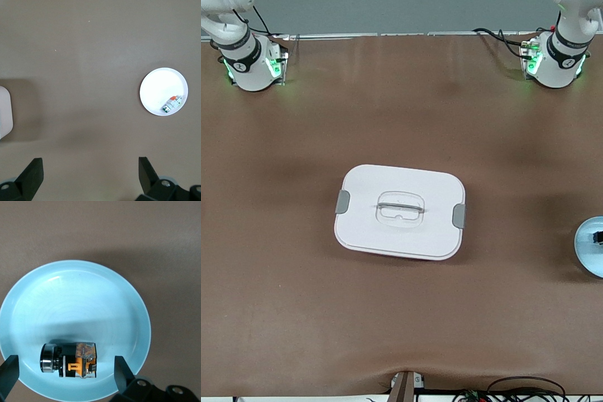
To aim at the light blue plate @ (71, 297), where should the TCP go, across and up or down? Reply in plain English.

Aligning the claw with the light blue plate @ (71, 297) in the tool frame takes 0.004 metres right and 0.066 metres up.

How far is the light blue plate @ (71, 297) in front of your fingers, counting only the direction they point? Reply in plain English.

The approach depth from the fingertips to the light blue plate @ (71, 297) is about 0.038 metres.

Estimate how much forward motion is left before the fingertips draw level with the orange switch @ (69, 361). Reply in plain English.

The fingertips would come level with the orange switch @ (69, 361) after a forward move of 0.020 metres.

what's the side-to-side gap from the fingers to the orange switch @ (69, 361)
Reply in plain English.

I need to move sideways to line up with the orange switch @ (69, 361), and the move is 0.002 metres right.

